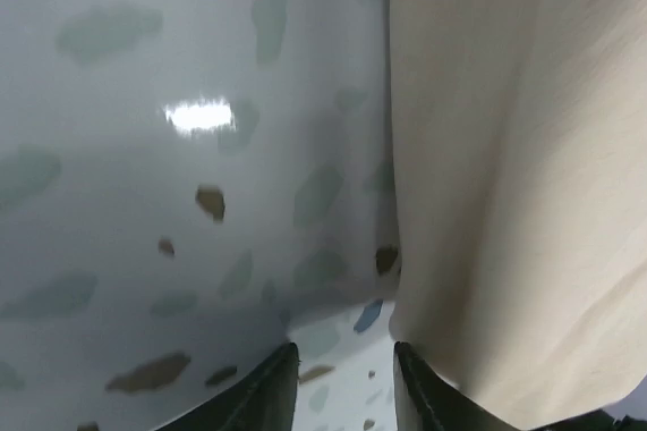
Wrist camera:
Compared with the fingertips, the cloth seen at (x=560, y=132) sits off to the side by 2 in right.
